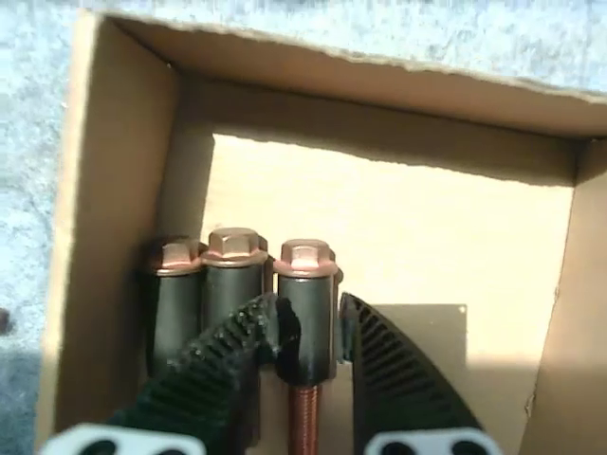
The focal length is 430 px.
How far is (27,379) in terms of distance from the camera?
0.500 ft

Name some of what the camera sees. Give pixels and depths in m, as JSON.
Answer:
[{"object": "sleeved bolt", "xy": [305, 285], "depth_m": 0.129}, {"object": "box", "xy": [105, 190], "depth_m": 0.105}]

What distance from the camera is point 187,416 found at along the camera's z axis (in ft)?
0.262

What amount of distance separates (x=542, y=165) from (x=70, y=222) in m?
0.144

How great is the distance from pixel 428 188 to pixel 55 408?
12.4 cm

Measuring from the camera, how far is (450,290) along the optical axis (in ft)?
0.501

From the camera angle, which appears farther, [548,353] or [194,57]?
[548,353]

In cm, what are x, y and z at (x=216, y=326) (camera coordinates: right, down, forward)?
(-2.5, 2.5, 10.9)

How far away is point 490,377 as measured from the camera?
0.515 feet

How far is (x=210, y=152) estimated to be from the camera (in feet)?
0.471

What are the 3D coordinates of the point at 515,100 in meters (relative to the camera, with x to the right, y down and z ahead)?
(0.052, -0.033, 0.112)

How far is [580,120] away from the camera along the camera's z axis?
0.122 meters

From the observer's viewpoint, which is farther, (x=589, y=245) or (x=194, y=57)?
(x=589, y=245)

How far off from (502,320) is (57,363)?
0.138 metres

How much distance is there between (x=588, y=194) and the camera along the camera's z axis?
14.3cm

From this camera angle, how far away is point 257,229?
147 millimetres

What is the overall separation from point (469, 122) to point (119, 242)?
11.7 cm

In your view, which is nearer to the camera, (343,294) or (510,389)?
(343,294)
